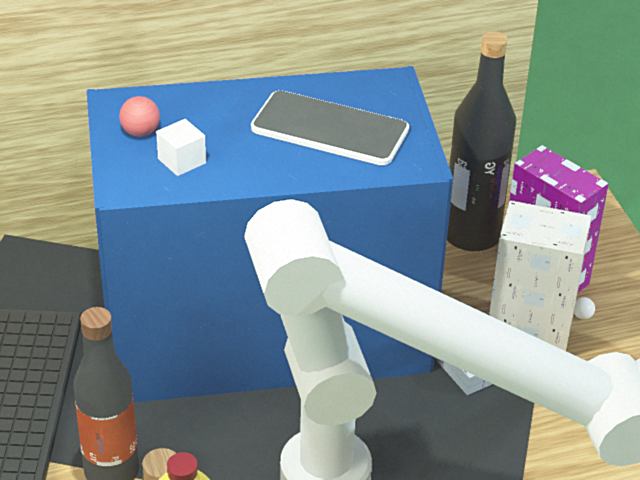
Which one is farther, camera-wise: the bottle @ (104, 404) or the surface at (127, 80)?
The surface at (127, 80)
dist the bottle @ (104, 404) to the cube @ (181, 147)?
28 cm
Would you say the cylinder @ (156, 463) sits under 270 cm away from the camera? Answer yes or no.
Yes
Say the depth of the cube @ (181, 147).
157 cm
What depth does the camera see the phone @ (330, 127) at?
164 cm
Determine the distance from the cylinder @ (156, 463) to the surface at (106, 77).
65 cm
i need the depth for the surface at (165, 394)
174 cm
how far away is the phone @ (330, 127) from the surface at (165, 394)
37 cm
